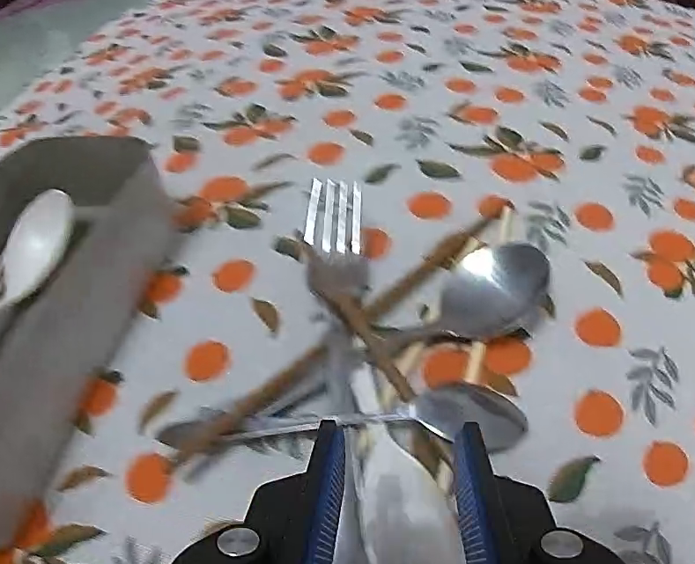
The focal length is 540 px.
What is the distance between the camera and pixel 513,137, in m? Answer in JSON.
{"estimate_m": 0.316}
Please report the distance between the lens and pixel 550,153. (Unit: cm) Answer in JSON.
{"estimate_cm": 30.2}
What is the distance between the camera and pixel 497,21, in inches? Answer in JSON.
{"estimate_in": 17.5}
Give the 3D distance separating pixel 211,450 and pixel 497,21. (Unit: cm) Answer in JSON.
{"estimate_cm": 43.3}
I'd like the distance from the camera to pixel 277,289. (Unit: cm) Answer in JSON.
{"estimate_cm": 25.3}
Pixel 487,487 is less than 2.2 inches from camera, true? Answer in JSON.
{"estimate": false}
